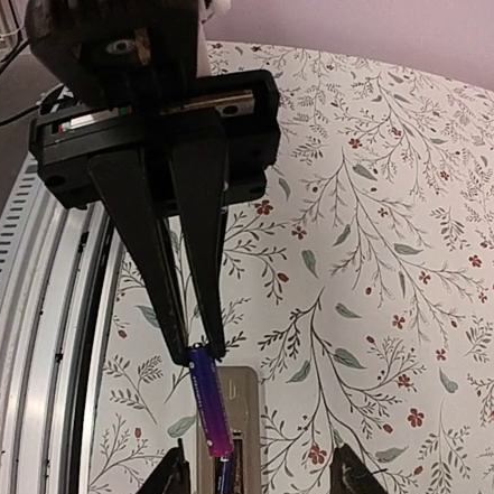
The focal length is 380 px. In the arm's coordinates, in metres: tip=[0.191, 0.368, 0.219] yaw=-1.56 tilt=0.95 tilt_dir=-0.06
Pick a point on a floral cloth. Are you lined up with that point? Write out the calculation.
Floral cloth: pixel (417, 268)
Spot straight below the gripper: (235, 461)
Error right in the picture ≈ 0.189 m
Error up in the picture ≈ 0.179 m
Picture right, in the arm's axes = (cos(yaw), sin(yaw)) = (cos(-1.56), sin(-1.56)) = (0.011, -1.000)
Picture up, in the arm's axes = (-sin(yaw), cos(yaw)) = (1.000, 0.011)
Move = error right * picture right + error up * picture up = 0.189 * (0.011, -1.000) + 0.179 * (1.000, 0.011) = (0.181, -0.187) m
Target = tip + move = (0.191, 0.368) + (0.181, -0.187) = (0.372, 0.181) m
Length of the move = sqrt(0.181^2 + (-0.187)^2) = 0.260 m
Lined up (within 0.02 m)? 0.260 >= 0.02, so no
